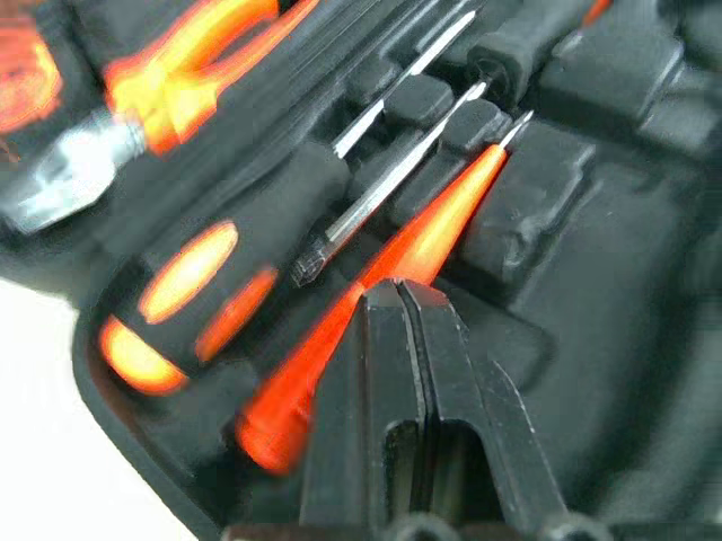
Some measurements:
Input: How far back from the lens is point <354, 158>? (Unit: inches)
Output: Seen from the camera, point <354, 158> lies at a depth of 5.1 inches.
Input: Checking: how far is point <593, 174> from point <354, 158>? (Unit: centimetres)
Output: The estimated distance from point <354, 158> to point <593, 174> is 6.7 centimetres.
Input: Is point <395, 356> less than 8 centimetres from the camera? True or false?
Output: true
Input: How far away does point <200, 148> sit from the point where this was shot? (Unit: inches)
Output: Seen from the camera, point <200, 148> lies at a depth of 4.9 inches.
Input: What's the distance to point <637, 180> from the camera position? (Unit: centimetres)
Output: In this image, the depth of point <637, 180> is roughly 11.8 centimetres.
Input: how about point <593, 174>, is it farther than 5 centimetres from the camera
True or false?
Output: true
